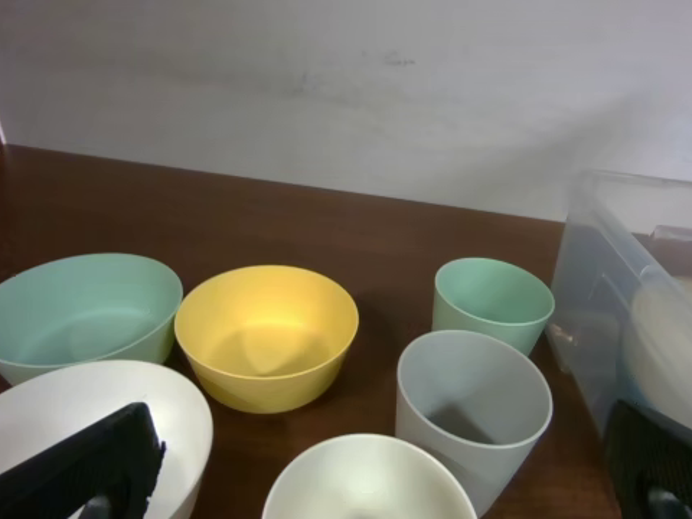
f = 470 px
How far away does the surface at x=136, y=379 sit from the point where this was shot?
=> It's 26.6 centimeters away.
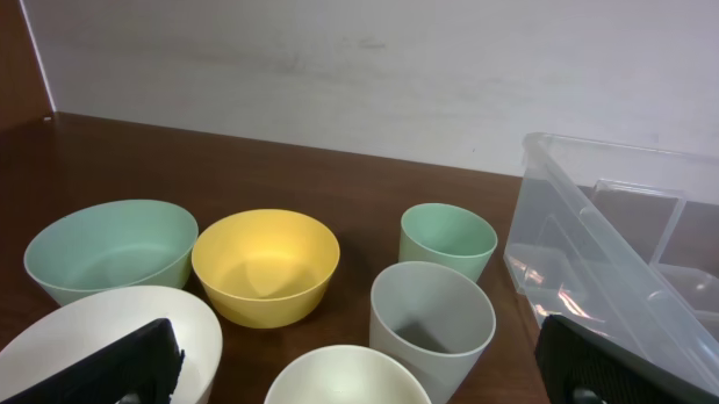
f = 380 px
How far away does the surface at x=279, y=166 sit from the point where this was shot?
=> It's 55.3 centimeters away.
